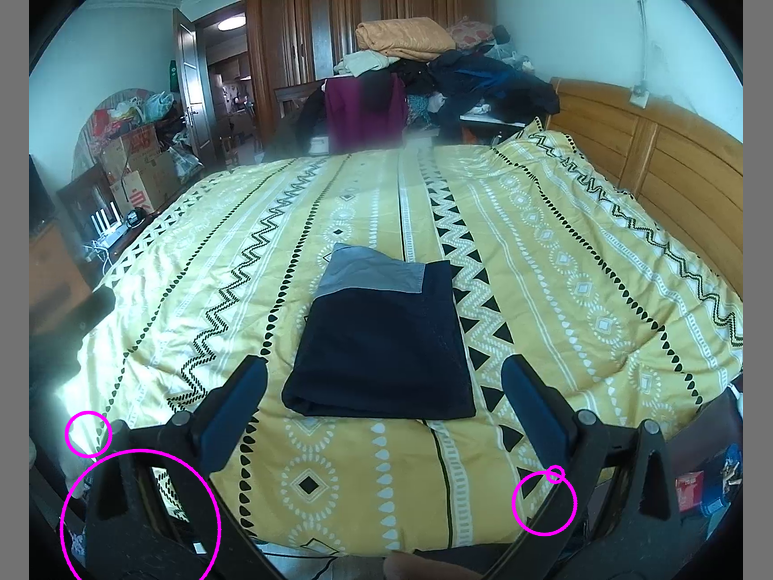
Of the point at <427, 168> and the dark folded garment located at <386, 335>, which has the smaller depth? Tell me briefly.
the dark folded garment located at <386, 335>
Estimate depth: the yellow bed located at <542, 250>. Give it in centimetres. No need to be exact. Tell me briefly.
Approximately 57 cm.
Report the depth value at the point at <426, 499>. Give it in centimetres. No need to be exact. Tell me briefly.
Looks like 24 cm.
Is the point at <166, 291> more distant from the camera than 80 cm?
no
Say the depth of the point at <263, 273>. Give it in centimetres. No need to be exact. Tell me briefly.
Its depth is about 57 cm.
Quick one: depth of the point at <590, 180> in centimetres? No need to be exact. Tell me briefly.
It's roughly 65 cm from the lens.
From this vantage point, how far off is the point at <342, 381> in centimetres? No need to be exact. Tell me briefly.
That's 35 cm.
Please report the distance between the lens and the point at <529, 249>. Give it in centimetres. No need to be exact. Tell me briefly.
I'd estimate 58 cm.
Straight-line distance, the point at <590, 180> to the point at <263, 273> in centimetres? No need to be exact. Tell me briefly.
Somewhere around 99 cm.
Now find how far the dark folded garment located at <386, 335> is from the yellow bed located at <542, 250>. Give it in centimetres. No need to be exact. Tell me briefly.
That's roughly 44 cm.
